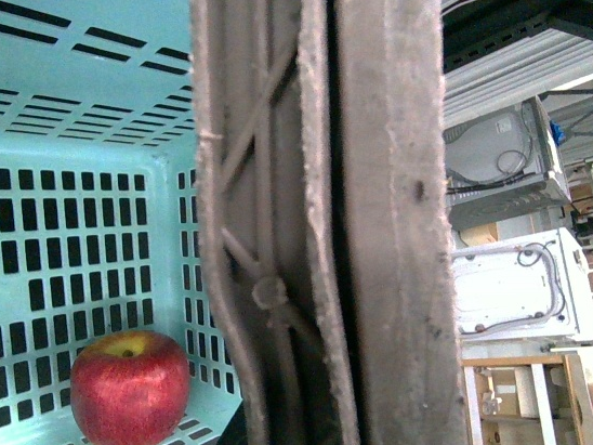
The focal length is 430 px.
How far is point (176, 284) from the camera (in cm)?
34.7
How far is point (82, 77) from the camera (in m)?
0.21
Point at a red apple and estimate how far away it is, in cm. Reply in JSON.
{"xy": [130, 388], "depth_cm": 26.8}
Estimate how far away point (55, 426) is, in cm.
30.6
